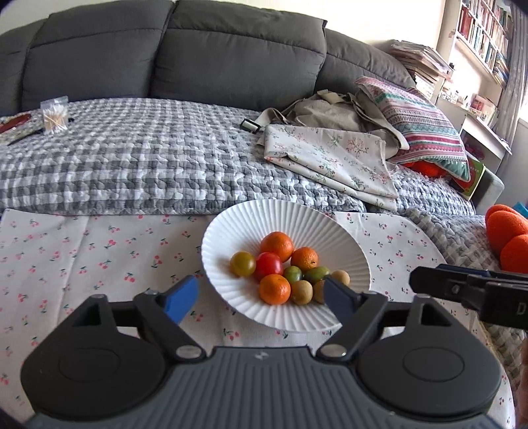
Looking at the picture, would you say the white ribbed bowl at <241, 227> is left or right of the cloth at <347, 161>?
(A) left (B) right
A
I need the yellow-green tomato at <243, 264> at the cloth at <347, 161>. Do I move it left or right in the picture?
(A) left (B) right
B
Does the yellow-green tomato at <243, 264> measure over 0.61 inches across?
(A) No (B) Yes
B
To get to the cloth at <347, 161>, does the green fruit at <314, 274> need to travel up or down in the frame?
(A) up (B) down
A
